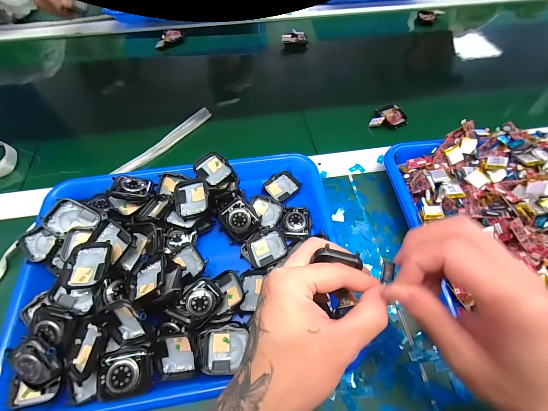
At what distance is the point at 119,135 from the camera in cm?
195.6

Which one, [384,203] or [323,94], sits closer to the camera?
[384,203]

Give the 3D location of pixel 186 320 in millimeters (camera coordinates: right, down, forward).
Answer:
(-80, 105, 243)

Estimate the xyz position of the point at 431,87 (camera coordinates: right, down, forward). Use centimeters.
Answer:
(64.5, -48.4, 108.8)

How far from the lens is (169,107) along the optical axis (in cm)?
196.5

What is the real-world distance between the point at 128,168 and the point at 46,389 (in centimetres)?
25.2

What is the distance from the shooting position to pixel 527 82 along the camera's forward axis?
115.0 centimetres

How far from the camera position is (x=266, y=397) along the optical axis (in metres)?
0.15

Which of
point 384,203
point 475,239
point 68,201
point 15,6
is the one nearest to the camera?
point 475,239

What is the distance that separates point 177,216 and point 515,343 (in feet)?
0.95

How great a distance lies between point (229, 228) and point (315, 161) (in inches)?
6.45

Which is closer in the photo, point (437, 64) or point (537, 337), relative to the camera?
point (537, 337)

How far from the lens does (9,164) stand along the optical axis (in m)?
0.37

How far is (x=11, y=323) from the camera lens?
0.25m

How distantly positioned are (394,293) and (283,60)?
150.7 centimetres

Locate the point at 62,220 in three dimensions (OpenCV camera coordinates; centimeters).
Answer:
(-21.8, 1.6, 27.4)

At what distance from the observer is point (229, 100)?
1065mm

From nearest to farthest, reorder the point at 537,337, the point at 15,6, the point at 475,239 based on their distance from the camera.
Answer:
the point at 537,337
the point at 475,239
the point at 15,6

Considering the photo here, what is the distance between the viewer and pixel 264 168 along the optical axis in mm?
357

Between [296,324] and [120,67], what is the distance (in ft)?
6.92

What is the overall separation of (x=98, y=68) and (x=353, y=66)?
5.111 ft

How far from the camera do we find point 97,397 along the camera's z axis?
8.55 inches

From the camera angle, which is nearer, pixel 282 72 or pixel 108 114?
pixel 282 72
